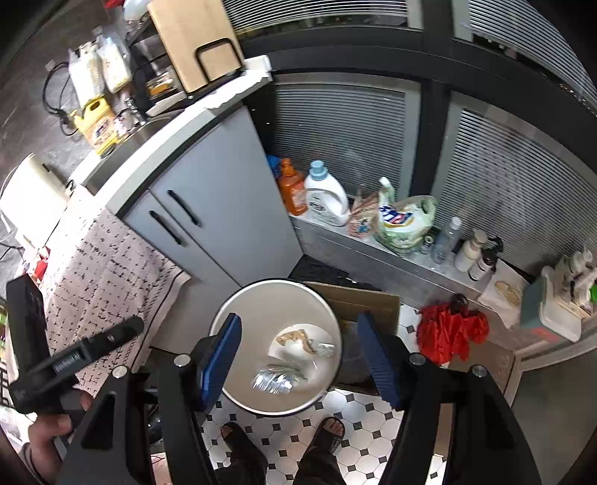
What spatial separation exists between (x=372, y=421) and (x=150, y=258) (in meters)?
1.013

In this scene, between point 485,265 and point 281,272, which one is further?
point 281,272

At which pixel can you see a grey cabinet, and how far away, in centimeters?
(209, 209), 56.1 centimeters

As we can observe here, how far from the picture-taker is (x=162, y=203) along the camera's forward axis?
43.5 cm

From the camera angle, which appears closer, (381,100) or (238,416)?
(381,100)

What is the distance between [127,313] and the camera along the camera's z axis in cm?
41.1

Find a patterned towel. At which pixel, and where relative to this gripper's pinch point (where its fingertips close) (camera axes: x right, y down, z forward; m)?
(101, 257), offset (-0.391, -0.032, 0.199)

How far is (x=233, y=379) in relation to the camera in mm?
378

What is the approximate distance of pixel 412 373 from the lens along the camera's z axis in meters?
0.069

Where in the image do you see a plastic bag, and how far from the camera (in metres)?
[403, 220], 0.610 metres

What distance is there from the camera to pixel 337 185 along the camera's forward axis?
71.2 cm

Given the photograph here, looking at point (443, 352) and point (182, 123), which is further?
point (443, 352)

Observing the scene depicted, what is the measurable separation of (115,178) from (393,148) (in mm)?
697

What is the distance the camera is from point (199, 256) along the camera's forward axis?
0.592m

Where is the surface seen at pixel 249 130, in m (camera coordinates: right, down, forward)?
(-0.136, -0.344, 0.555)

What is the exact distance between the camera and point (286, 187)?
0.789 meters

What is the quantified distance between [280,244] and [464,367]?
3.251 ft

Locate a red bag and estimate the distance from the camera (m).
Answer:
(452, 332), 0.703 m

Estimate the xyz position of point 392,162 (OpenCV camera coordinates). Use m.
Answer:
(0.275, -0.273, 0.591)

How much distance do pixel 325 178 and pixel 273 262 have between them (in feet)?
1.363

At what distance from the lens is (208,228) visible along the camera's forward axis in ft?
1.918
